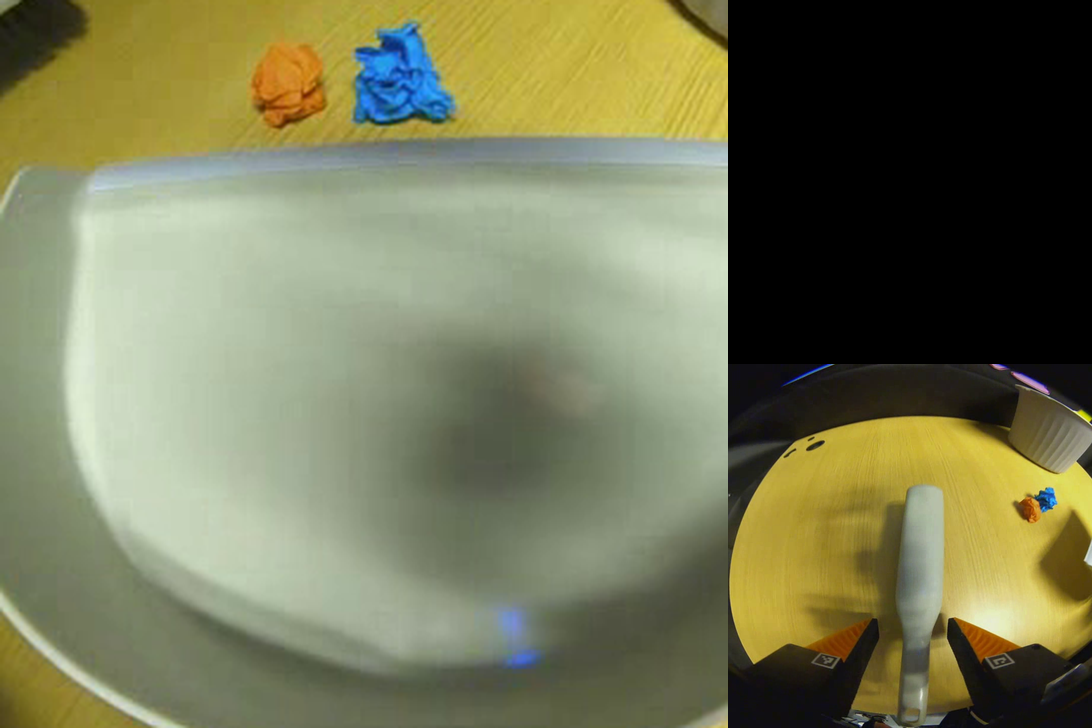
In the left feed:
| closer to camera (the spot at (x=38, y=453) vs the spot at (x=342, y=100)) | the spot at (x=38, y=453) |
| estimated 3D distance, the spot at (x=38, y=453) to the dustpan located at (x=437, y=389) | 8.9 centimetres |
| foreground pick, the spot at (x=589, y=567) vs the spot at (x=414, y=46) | the spot at (x=589, y=567) |
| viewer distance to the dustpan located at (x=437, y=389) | 16.5 centimetres |
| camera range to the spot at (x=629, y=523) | 15.0 centimetres |
